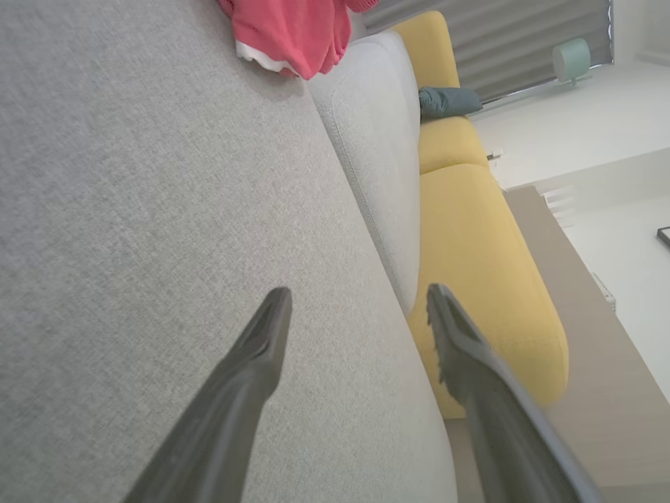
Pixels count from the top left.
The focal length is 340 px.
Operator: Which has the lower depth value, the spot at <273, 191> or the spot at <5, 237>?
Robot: The spot at <5, 237>
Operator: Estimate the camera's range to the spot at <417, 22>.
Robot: Approx. 242.7 centimeters
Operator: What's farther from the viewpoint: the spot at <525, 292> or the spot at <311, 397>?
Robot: The spot at <525, 292>
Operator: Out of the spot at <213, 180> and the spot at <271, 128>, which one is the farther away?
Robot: The spot at <271, 128>
